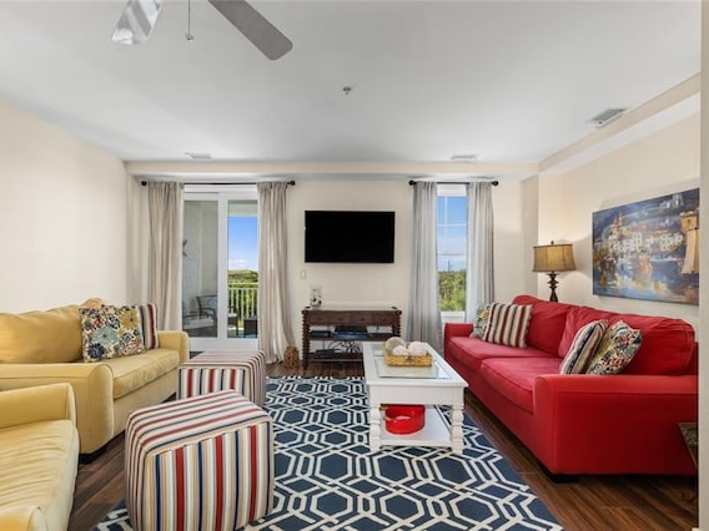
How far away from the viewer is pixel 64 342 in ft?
9.36

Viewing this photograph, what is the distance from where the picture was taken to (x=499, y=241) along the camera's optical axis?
4.99m

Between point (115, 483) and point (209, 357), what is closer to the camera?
point (115, 483)

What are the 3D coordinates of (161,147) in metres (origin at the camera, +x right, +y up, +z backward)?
(-2.01, 1.23, -3.93)

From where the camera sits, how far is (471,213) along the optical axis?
4897mm

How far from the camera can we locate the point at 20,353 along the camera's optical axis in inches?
100

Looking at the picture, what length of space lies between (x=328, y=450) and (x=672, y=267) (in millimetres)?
2809

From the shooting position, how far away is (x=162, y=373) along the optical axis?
3142 millimetres

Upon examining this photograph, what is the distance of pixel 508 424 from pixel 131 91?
3.54 meters

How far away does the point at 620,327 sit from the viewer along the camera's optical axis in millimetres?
2400

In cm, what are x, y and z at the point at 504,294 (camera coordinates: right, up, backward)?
(193, -38, -497)

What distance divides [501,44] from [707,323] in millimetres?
1677

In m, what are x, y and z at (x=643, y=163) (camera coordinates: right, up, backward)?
(2.43, 0.86, -3.30)

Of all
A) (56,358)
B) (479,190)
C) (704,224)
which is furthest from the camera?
(479,190)

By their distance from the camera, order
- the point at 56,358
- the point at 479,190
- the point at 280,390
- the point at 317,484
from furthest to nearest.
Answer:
1. the point at 479,190
2. the point at 280,390
3. the point at 56,358
4. the point at 317,484

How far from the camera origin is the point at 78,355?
9.82ft

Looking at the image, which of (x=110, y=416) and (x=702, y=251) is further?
(x=110, y=416)

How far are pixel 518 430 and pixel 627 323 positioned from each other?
3.34 ft

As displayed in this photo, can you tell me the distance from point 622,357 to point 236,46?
2.85 metres

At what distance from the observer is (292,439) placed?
8.64ft

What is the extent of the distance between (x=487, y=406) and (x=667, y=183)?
2230mm

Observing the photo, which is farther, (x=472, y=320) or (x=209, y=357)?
(x=472, y=320)

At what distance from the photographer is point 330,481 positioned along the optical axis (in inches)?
83.5
